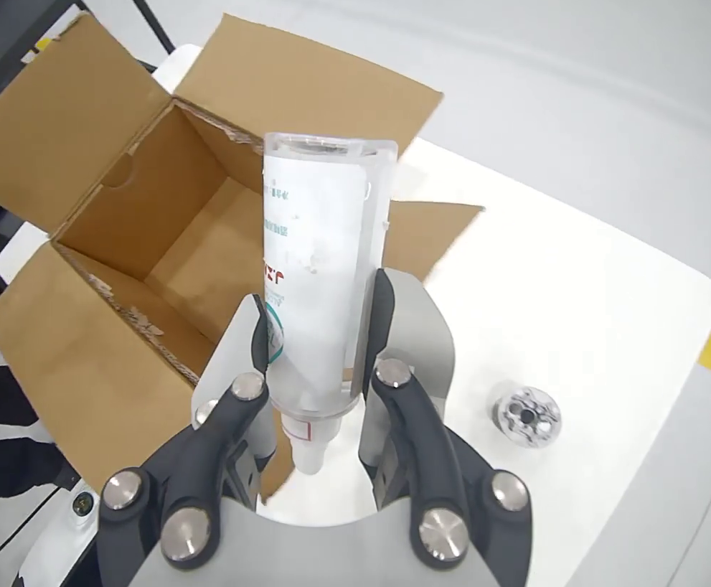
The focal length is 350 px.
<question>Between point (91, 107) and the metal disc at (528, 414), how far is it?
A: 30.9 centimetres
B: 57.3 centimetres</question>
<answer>B</answer>
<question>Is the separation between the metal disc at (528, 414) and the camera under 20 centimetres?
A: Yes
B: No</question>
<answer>B</answer>
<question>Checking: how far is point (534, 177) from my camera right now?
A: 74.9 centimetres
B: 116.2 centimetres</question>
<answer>B</answer>
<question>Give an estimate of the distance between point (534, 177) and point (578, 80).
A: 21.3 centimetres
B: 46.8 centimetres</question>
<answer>B</answer>
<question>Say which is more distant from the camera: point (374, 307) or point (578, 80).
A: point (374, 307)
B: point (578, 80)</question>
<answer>B</answer>
